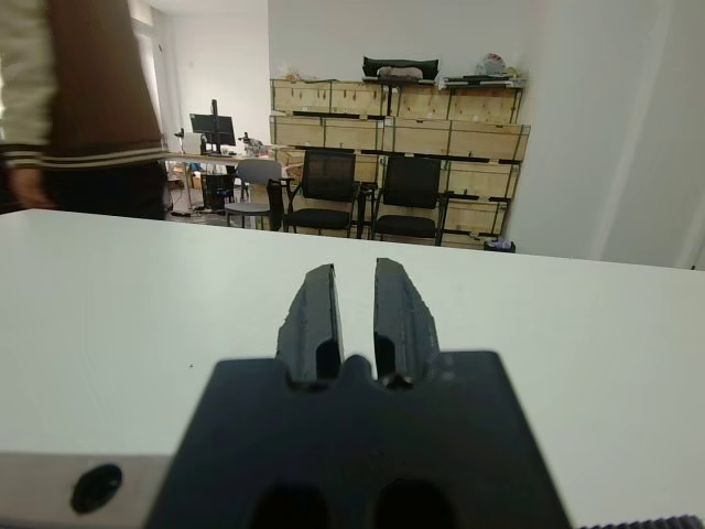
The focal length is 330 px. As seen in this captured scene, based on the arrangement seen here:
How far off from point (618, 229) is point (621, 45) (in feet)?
3.479

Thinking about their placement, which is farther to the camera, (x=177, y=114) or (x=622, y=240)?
(x=177, y=114)

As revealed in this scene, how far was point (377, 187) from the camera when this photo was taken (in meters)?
3.172

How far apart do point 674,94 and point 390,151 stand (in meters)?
2.188

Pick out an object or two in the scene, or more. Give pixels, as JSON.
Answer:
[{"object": "person", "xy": [77, 99]}]

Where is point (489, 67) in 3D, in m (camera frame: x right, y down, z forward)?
(1.179, -2.013, 3.047)

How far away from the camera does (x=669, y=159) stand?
154.6 cm

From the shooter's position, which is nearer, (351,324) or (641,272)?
(351,324)

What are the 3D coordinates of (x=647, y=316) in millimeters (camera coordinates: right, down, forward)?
(370, 45, 422)

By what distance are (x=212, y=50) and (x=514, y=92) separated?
3.428m

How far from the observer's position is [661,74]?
1.567 m

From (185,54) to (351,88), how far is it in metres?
2.282

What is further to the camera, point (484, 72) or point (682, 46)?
point (484, 72)

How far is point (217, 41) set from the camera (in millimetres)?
3773

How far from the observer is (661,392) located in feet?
0.870

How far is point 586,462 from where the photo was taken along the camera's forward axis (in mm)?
196

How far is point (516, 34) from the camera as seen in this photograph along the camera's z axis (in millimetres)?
2953

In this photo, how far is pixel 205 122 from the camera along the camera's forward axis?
12.429ft
